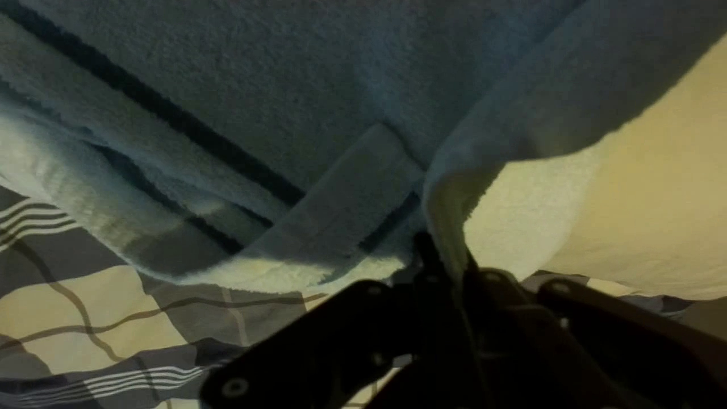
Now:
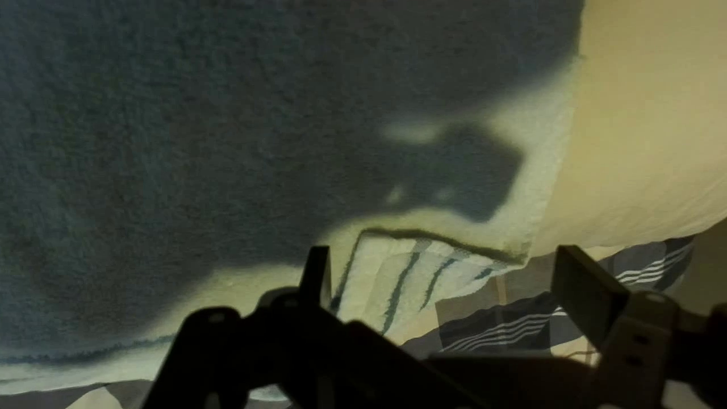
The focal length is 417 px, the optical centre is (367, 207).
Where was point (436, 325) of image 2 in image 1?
hidden
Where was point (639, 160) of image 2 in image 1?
[704, 214]
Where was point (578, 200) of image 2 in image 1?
[636, 232]
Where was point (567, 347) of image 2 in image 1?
hidden
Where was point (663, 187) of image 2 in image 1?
[707, 245]
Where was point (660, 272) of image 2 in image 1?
hidden
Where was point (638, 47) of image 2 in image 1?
out of view
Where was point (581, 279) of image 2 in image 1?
on the gripper
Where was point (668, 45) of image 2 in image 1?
out of view
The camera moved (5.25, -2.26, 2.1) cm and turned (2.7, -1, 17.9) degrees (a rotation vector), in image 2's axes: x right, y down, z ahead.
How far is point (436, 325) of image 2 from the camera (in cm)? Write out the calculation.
Same point in image 1: hidden, so can't triangulate
Depth ≈ 46.8 cm
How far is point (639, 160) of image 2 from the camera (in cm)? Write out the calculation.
Same point in image 1: (704, 214)
Lens distortion: small
Corrected for the turn = (704, 214) rotated by (-2.7, 1, -17.9) degrees = (703, 127)
Disparity in x = 703 − 639 = 64 px
Pixels from centre = 703 − 367 = 336 px
Depth = (focal length × move right − pixels from centre × move ahead) / disparity = (417 × 5.25 − 336 × 2.1) / 64 = (2189.25 − 705.6) / 64 = 1483.65 / 64 = 23.2 cm
